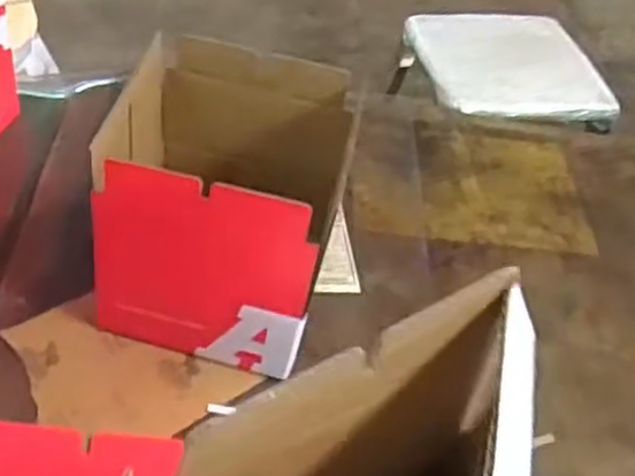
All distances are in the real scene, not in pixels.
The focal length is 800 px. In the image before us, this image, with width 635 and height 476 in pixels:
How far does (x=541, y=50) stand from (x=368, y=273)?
0.845m

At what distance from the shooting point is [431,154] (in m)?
0.922

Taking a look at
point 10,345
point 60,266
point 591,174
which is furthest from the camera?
point 591,174

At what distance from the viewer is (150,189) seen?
0.555 meters

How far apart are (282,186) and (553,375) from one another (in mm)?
291

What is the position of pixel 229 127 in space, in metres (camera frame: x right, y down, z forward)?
(-0.082, -0.102, 0.717)

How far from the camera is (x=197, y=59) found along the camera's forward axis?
675 millimetres

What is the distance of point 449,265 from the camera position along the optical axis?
0.802 metres

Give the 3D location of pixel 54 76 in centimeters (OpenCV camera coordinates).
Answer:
(-42.6, -26.2, 123.7)

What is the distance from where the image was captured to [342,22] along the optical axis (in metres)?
2.365

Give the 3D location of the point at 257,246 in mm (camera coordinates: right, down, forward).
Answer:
(-45, 6, 577)

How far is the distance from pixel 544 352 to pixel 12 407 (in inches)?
18.31

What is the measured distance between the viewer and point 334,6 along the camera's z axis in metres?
2.442

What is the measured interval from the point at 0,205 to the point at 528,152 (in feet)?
1.922

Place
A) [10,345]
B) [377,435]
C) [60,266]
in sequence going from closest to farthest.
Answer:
[377,435], [10,345], [60,266]

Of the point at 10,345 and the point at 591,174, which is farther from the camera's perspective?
the point at 591,174

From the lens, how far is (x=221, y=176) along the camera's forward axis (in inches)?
29.44

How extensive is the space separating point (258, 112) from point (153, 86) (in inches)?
3.90

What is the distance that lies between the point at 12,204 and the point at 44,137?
0.093 m

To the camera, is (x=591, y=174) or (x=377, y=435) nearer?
(x=377, y=435)

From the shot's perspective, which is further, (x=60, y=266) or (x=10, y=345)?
(x=60, y=266)

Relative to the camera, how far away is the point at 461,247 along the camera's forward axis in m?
0.826

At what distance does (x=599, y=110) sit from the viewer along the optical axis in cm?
134.7
